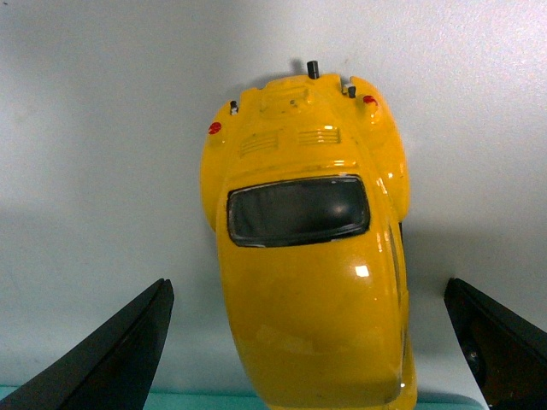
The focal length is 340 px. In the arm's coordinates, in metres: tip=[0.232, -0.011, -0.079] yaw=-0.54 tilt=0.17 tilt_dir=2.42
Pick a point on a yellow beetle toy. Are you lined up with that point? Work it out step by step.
Yellow beetle toy: pixel (311, 282)
Going straight down, the gripper lands at: (303, 281)
Offset right in the image ~ 0.003 m
Offset up in the image ~ 0.025 m
Image right, in the arm's axes = (cos(yaw), sin(yaw)) = (cos(-0.54), sin(-0.54)) = (0.858, -0.514)
Image up, in the arm's axes = (-sin(yaw), cos(yaw)) = (0.514, 0.858)
Move = offset right * image right + offset up * image up = 0.003 * (0.858, -0.514) + 0.025 * (0.514, 0.858) = (0.015, 0.020) m
New position = tip + move = (0.232, -0.011) + (0.015, 0.020) = (0.247, 0.009) m
Distance to move = sqrt(0.015**2 + 0.020**2) = 0.025 m
Lined up (within 0.02 m)? 0.025 >= 0.02, so no
